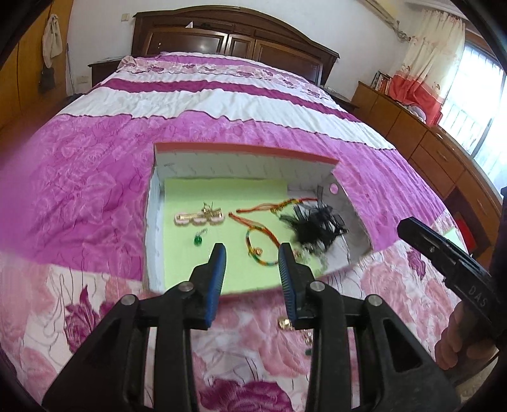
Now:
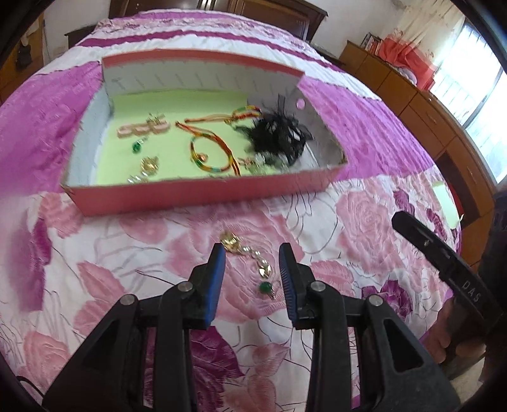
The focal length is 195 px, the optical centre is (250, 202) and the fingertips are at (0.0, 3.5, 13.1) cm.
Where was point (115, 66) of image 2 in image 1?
[168, 152]
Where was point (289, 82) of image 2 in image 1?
[325, 170]
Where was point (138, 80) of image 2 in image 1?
[191, 167]
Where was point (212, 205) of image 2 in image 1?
[270, 294]
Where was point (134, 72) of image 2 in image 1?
[187, 159]
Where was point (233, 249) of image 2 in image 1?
[287, 327]
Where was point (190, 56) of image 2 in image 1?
[243, 150]
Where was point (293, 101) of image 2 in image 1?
[327, 186]
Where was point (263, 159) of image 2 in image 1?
[308, 252]
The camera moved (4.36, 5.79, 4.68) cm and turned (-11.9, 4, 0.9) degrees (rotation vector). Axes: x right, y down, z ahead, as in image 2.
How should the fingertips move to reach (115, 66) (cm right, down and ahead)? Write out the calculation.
Match in image 1: (168, 152)
Lens distortion: too large to triangulate
Depth ≈ 14.2 cm
Right of the camera ≈ -15.7 cm
Down from the camera ≈ -15.8 cm
Offset = (right, down, depth) − fingertips = (-15.7, -15.8, 14.2) − (0.0, 3.5, 13.1) = (-15.7, -19.3, 1.1) cm
Between the fingers? no
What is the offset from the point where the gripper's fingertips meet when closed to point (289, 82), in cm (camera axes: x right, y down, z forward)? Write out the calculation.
Match in image 1: (325, 170)
Lens distortion: too large to triangulate
Depth ≈ 24.0 cm
Right of the camera ≈ 5.6 cm
Down from the camera ≈ -17.4 cm
Offset = (right, down, depth) − fingertips = (5.6, -17.4, 24.0) − (0.0, 3.5, 13.1) = (5.6, -20.9, 10.9) cm
Between the fingers? no
